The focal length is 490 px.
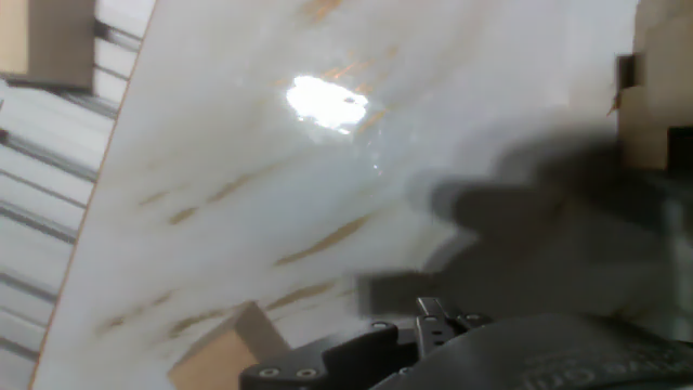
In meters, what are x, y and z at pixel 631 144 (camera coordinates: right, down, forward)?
(0.159, -0.030, 0.280)

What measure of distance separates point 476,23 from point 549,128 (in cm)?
7.7

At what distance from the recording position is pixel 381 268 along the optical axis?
314 millimetres

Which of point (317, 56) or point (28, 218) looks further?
point (28, 218)

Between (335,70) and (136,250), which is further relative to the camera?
(136,250)

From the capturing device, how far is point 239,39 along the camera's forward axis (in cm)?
30.2

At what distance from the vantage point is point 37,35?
262mm

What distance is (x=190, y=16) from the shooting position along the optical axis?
0.303m

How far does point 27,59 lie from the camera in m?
0.257

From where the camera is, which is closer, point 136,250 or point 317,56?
point 317,56

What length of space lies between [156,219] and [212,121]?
7.4cm

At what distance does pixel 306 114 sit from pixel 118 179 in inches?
5.09

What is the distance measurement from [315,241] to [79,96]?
177 millimetres

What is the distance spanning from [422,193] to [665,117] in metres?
0.133

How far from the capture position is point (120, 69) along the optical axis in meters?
0.311

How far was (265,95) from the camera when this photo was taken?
1.001 ft

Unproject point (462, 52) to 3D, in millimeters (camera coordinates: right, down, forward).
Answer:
(66, -87, 296)

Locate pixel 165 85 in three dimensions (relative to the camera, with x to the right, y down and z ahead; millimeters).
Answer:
(-118, -70, 308)

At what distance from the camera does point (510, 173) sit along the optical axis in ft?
0.992

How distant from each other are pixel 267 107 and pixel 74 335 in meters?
0.202

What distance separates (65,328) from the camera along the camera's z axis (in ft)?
1.086
